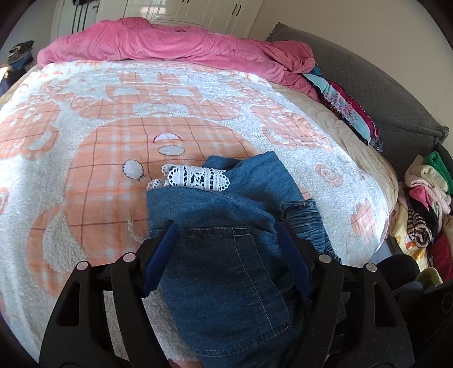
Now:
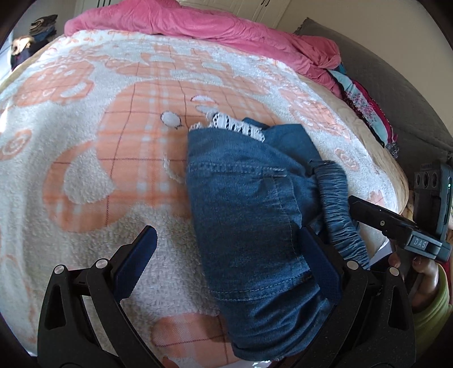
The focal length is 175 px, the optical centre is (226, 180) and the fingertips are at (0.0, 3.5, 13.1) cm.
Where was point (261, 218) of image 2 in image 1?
[221, 285]
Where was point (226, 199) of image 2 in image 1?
[186, 269]
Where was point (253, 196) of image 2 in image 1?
[214, 262]
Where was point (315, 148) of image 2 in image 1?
[290, 176]
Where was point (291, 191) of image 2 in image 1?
[254, 250]
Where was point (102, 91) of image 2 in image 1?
[66, 141]
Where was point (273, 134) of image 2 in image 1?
[240, 173]
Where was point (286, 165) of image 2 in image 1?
[252, 217]
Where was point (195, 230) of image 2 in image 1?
[163, 297]
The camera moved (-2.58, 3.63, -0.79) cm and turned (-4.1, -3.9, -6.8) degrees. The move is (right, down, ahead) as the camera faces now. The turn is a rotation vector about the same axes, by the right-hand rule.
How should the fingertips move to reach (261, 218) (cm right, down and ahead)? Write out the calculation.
In image 1: (221, 285)
Lens distortion: too large to triangulate
Depth by eye ≈ 11.0 cm
Right of the camera = (x - centre x) * depth / focal length = (261 - 226) * 11.0 / 175 = 2.2 cm
Down from the camera = (y - centre y) * depth / focal length = (218 - 180) * 11.0 / 175 = 2.4 cm
From the fingertips = (right, down, depth) - fingertips = (2.2, 2.4, 11.0) - (0.0, 3.5, 13.1) = (2.2, -1.1, -2.1) cm
Would the fingertips close on that exact spot? maybe
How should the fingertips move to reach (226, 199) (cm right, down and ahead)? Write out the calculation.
In image 1: (186, 269)
Lens distortion: too large to triangulate
Depth by eye ≈ 11.9 cm
Right of the camera = (x - centre x) * depth / focal length = (226 - 226) * 11.9 / 175 = 0.0 cm
Down from the camera = (y - centre y) * depth / focal length = (199 - 180) * 11.9 / 175 = 1.3 cm
From the fingertips = (right, down, depth) - fingertips = (0.0, 1.3, 11.9) - (0.0, 3.5, 13.1) = (0.0, -2.2, -1.2) cm
Would the fingertips close on that exact spot? no
